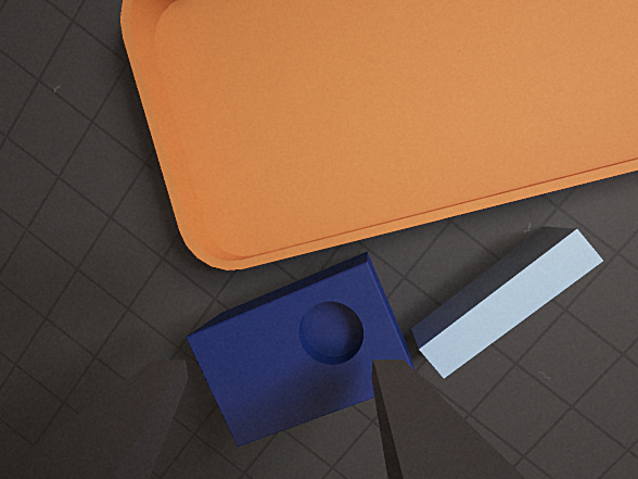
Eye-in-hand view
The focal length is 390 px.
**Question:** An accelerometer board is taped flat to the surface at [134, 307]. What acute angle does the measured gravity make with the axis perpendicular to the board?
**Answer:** 0 deg

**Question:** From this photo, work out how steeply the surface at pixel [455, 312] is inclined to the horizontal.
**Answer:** 90 deg

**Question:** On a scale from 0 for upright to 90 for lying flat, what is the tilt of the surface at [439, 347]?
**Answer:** 90 deg

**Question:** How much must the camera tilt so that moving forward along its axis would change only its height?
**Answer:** 8 deg

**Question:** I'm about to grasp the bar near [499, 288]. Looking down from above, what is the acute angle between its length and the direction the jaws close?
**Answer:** 41 deg

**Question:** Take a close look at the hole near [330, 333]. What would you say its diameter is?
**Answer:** 2 cm

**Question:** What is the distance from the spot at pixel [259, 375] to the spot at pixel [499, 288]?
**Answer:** 8 cm

